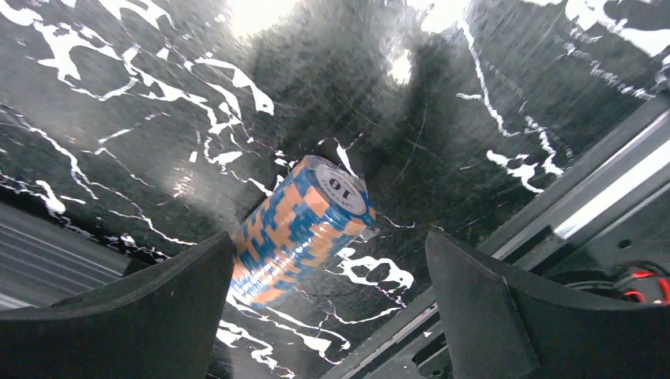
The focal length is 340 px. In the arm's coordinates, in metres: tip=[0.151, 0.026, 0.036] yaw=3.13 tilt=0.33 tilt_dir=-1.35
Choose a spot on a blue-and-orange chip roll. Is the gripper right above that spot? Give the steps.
Blue-and-orange chip roll: pixel (300, 229)
Where the gripper would land: (331, 236)
Gap right in the image ≈ -0.010 m
Gap up in the image ≈ 0.013 m
Image right, in the arm's axes = (cos(yaw), sin(yaw)) = (cos(3.13), sin(3.13)) = (-1.000, 0.012)
Image up, in the arm's axes = (-sin(yaw), cos(yaw)) = (-0.012, -1.000)
Move = gap right × image right + gap up × image up = -0.010 × (-1.000, 0.012) + 0.013 × (-0.012, -1.000) = (0.010, -0.013) m
Goal = tip + move = (0.151, 0.026) + (0.010, -0.013) = (0.161, 0.013) m
Length of the move = √(0.010² + (-0.013)²) = 0.016 m
Lined up (within 0.02 m)? 0.016 < 0.02, so yes
